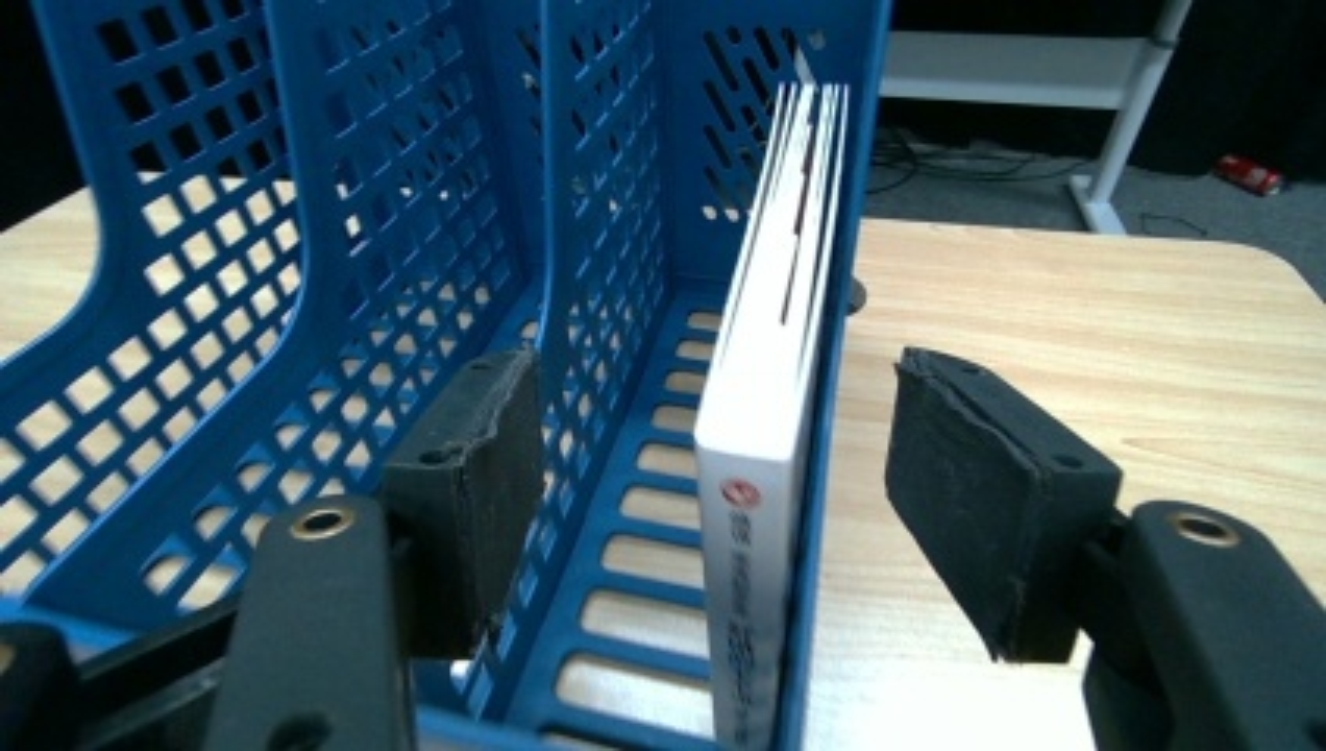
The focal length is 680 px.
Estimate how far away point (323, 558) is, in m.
0.062
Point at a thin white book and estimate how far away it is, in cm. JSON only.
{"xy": [758, 402], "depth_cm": 11.5}
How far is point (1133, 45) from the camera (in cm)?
143.8
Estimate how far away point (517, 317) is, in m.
0.352
